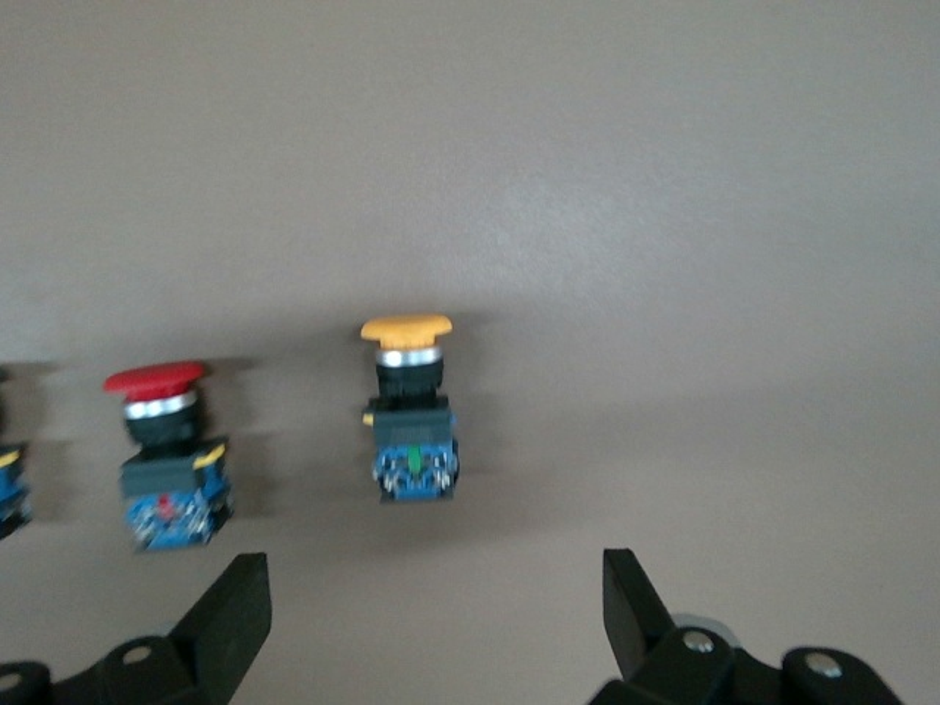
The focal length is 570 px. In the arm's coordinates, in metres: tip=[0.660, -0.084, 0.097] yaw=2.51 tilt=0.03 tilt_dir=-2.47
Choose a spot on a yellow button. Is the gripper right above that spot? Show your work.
Yellow button: pixel (411, 419)
Going straight down, the gripper lands at: (445, 473)
Gap right in the picture ≈ -0.014 m
Gap up in the picture ≈ 0.024 m
Picture right, in the arm's axes = (cos(yaw), sin(yaw)) = (cos(2.51), sin(2.51)) = (-0.807, 0.590)
Picture up, in the arm's axes = (-sin(yaw), cos(yaw)) = (-0.590, -0.807)
Move = gap right * picture right + gap up * picture up = -0.014 * (-0.807, 0.590) + 0.024 * (-0.590, -0.807) = (-0.003, -0.028) m
Goal = tip + move = (0.660, -0.084) + (-0.003, -0.028) = (0.657, -0.112) m
Length of the move = sqrt((-0.003)^2 + (-0.028)^2) = 0.028 m
Lined up (within 0.02 m)? 0.028 >= 0.02, so no
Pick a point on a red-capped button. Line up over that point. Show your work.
Red-capped button: pixel (165, 456)
Going straight down, the gripper lands at: (445, 473)
Gap right in the picture ≈ -0.123 m
Gap up in the picture ≈ 0.009 m
Picture right, in the arm's axes = (cos(yaw), sin(yaw)) = (cos(2.51), sin(2.51)) = (-0.807, 0.590)
Picture up, in the arm's axes = (-sin(yaw), cos(yaw)) = (-0.590, -0.807)
Move = gap right * picture right + gap up * picture up = -0.123 * (-0.807, 0.590) + 0.009 * (-0.590, -0.807) = (0.094, -0.080) m
Goal = tip + move = (0.660, -0.084) + (0.094, -0.080) = (0.754, -0.164) m
Length of the move = sqrt(0.094^2 + (-0.080)^2) = 0.123 m
Lined up to begin with (within 0.02 m)? 0.123 >= 0.02, so no
